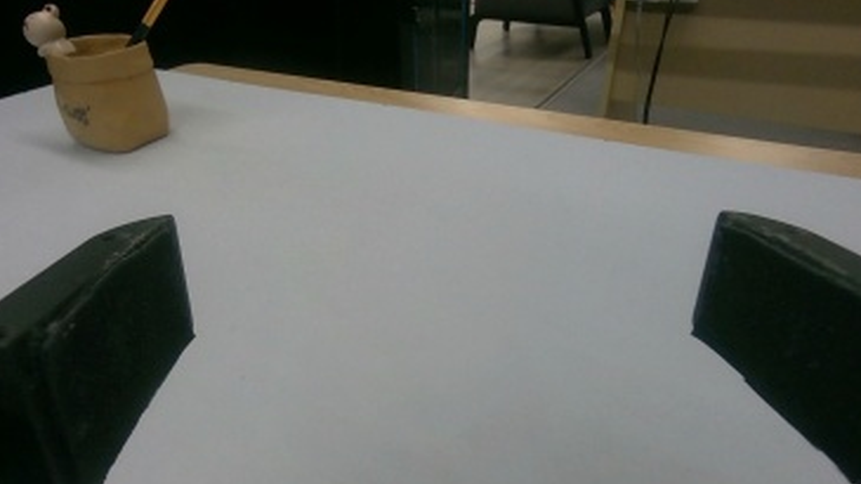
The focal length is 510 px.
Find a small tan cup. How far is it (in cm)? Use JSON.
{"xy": [109, 93], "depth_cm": 38.8}
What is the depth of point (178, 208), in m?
0.333
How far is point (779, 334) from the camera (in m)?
0.068
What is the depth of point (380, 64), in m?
1.560
